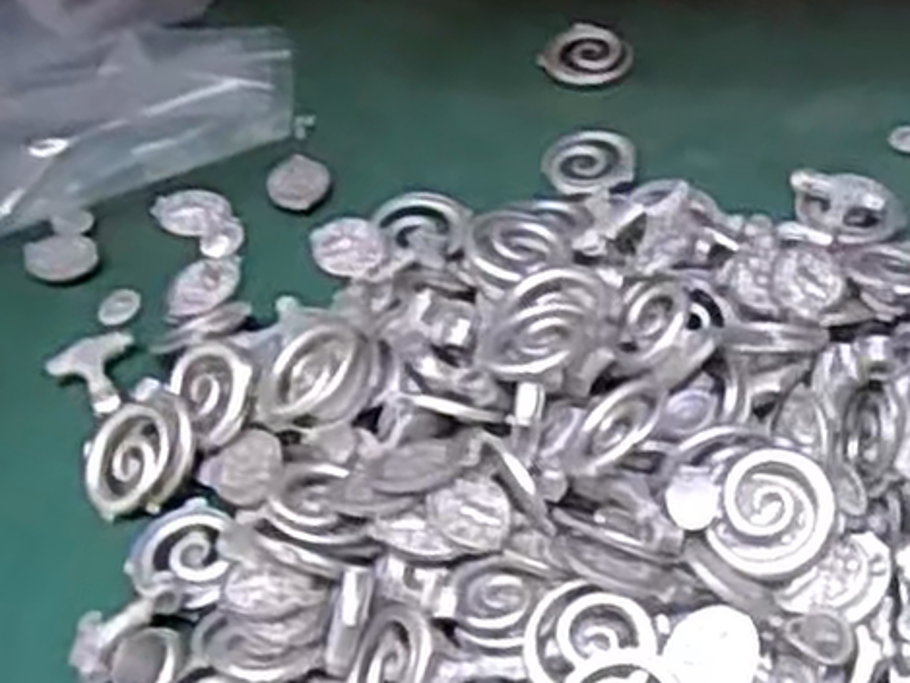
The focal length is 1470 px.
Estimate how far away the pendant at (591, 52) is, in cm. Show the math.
Opposite edges: (537, 56), (633, 56)
Actual span ≈ 4.2 cm
Span in the image = 633 - 537 = 96 px
Distance = focal length × actual span / span in the image = 1470 × 4.2 / 96 = 64.3 cm
